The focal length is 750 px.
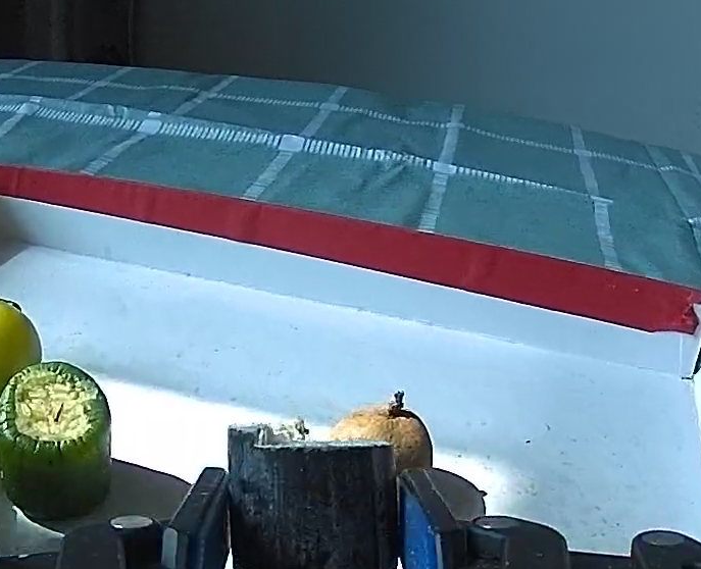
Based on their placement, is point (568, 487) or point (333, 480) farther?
point (568, 487)

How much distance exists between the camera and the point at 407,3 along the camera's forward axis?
106.8cm

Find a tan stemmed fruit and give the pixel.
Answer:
(388, 426)

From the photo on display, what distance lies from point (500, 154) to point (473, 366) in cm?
24.7

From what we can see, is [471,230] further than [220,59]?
No

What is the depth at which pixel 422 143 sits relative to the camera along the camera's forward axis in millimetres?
477

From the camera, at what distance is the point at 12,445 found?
171 millimetres

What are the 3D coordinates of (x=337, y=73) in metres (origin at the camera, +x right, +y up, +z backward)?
(-0.019, 0.328, -1.163)

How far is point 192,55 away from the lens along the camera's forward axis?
125.5 centimetres

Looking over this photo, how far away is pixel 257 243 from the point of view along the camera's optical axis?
285 millimetres

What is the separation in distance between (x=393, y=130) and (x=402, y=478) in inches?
15.37

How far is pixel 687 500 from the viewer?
0.212 metres

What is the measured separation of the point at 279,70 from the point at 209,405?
1044 millimetres

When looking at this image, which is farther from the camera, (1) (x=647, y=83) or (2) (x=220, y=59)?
(2) (x=220, y=59)

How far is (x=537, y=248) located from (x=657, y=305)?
0.327 ft

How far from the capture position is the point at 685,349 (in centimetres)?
26.3

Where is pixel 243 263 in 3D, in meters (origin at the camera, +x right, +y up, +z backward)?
(-0.040, 0.008, -0.288)

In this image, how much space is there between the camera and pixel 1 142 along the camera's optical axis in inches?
16.49
